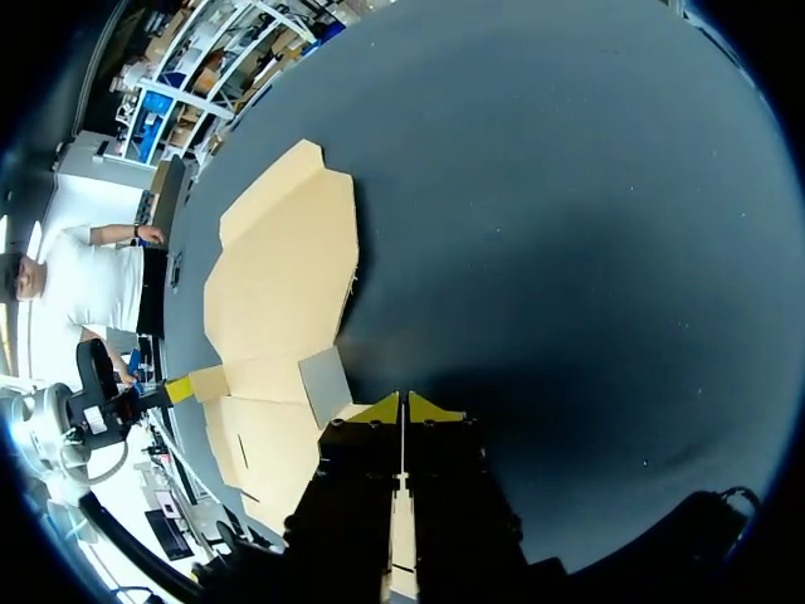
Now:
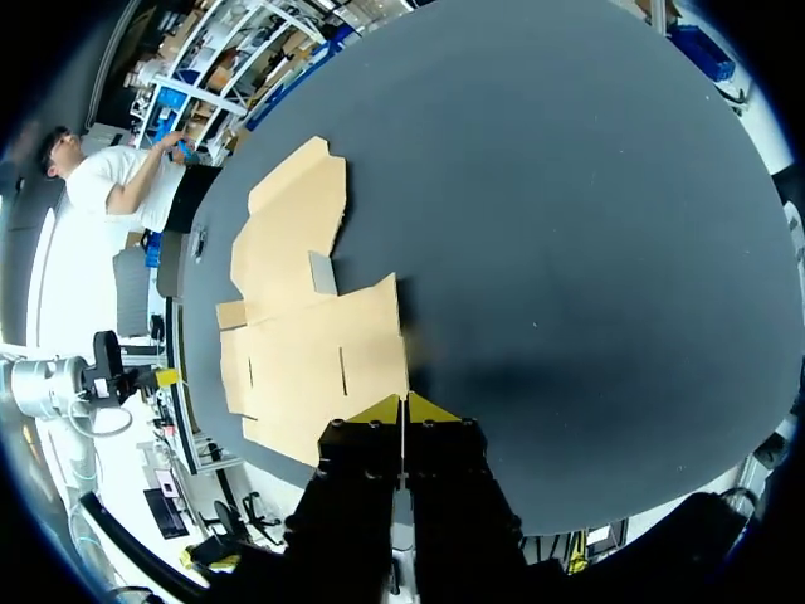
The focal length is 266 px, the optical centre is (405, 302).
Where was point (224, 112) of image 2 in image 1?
[211, 116]
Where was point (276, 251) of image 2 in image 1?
[256, 309]
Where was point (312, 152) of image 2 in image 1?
[301, 163]
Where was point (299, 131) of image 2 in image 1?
[286, 135]
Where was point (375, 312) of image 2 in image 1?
hidden
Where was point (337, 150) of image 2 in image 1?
[335, 161]
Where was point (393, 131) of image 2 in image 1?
[432, 133]
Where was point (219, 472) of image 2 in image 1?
hidden
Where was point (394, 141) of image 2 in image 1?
[437, 150]
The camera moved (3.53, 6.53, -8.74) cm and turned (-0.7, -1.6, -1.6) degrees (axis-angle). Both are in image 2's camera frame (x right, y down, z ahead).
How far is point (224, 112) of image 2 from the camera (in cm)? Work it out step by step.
Match in image 1: (211, 116)
Lens distortion: too large to triangulate
Estimated depth: about 197.6 cm
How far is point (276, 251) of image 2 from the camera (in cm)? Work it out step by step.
Match in image 1: (256, 309)
Lens distortion: too large to triangulate
Estimated depth: about 30.3 cm
